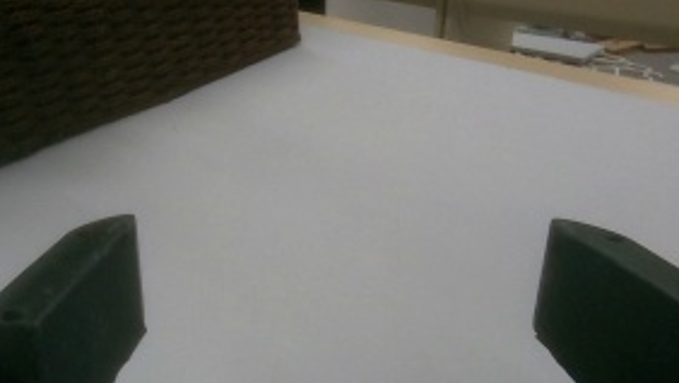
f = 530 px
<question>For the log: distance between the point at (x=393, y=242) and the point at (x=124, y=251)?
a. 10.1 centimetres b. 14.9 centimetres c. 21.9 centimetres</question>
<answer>c.</answer>
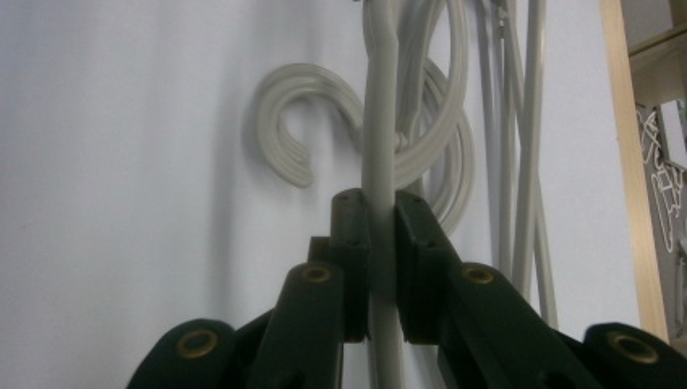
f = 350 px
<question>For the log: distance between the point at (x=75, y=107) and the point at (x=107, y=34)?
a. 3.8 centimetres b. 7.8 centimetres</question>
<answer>a.</answer>
